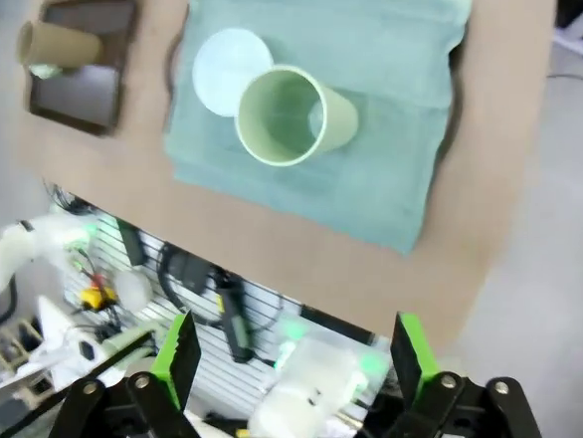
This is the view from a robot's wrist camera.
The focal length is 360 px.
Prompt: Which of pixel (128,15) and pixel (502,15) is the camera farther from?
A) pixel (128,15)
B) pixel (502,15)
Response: A

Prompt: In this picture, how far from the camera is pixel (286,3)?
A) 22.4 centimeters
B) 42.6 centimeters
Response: B

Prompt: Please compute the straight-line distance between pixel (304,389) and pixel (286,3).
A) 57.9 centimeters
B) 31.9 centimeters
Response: A

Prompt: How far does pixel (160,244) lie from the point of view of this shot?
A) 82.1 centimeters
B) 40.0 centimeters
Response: A

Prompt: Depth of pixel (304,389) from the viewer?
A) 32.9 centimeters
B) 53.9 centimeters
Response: B

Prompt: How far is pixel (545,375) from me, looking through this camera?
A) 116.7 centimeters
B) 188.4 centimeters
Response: A

